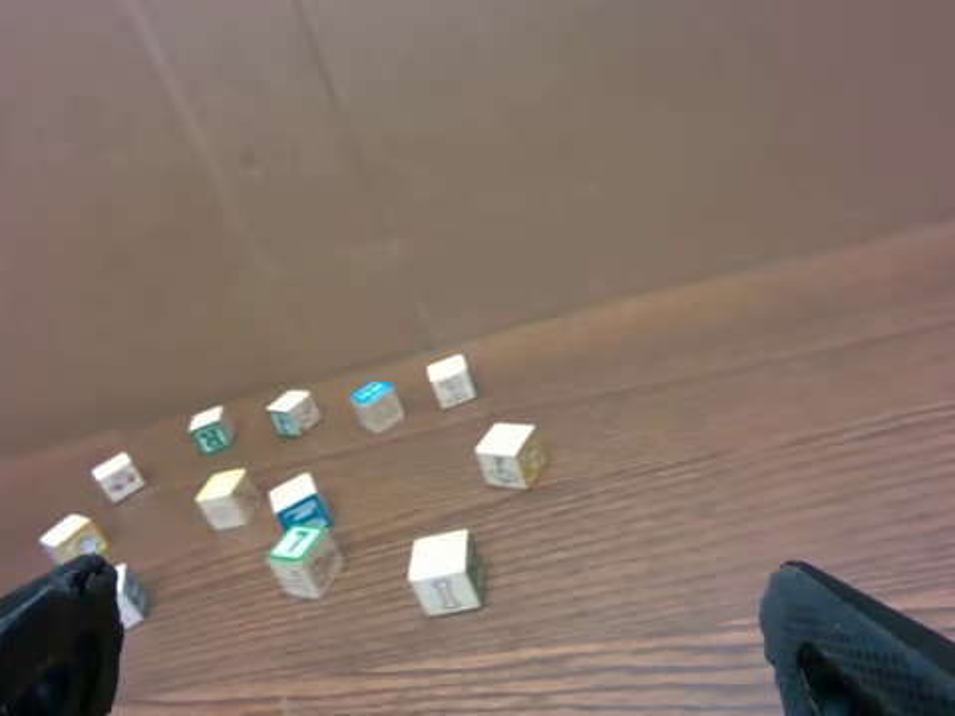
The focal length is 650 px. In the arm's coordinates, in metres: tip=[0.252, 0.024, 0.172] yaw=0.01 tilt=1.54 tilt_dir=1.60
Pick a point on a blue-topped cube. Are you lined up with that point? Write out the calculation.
Blue-topped cube: pixel (377, 404)
Where the gripper would land if lowered straight down: below the picture
Offset right in the picture ≈ -0.130 m
Offset up in the picture ≈ 0.385 m
Picture right, in the arm's axes = (cos(yaw), sin(yaw)) = (cos(0.01), sin(0.01)) = (1.000, 0.010)
Picture up, in the arm's axes = (-sin(yaw), cos(yaw)) = (-0.010, 1.000)
Move = offset right × picture right + offset up × picture up = -0.130 × (1.000, 0.010) + 0.385 × (-0.010, 1.000) = (-0.134, 0.384) m
New position = tip + move = (0.252, 0.024) + (-0.134, 0.384) = (0.118, 0.408) m
Distance to move = √((-0.134)² + 0.384²) = 0.407 m
Lined up (within 0.02 m)? 0.407 ≥ 0.02, so no
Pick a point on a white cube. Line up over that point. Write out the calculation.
White cube: pixel (446, 569)
Where the gripper would land if lowered straight down: below the picture
Offset right in the picture ≈ -0.061 m
Offset up in the picture ≈ 0.175 m
Picture right, in the arm's axes = (cos(yaw), sin(yaw)) = (cos(0.01), sin(0.01)) = (1.000, 0.010)
Picture up, in the arm's axes = (-sin(yaw), cos(yaw)) = (-0.010, 1.000)
Move = offset right × picture right + offset up × picture up = -0.061 × (1.000, 0.010) + 0.175 × (-0.010, 1.000) = (-0.063, 0.174) m
New position = tip + move = (0.252, 0.024) + (-0.063, 0.174) = (0.189, 0.198) m
Distance to move = √((-0.063)² + 0.174²) = 0.185 m
Lined up already (within 0.02 m)? 0.185 ≥ 0.02, so no
